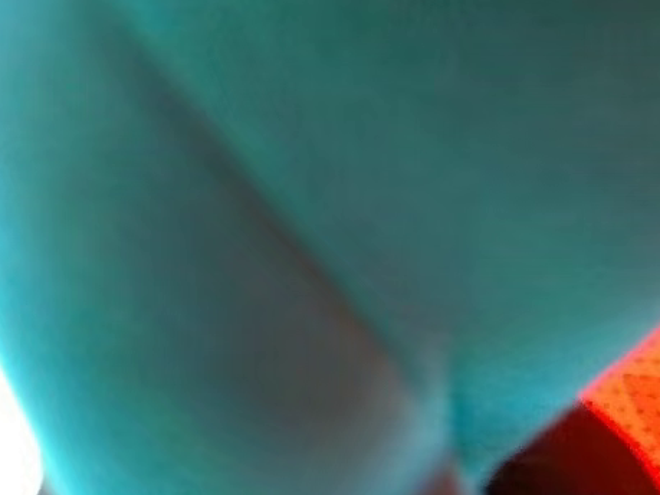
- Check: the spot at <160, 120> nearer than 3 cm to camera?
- No.
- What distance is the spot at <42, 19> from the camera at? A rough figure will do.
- 5 cm.
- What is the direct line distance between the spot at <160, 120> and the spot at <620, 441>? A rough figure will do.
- 6 cm.
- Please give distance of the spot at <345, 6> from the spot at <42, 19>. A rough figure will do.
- 3 cm.
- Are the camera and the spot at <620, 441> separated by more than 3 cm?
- Yes.
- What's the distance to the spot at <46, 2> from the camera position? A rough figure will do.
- 5 cm.
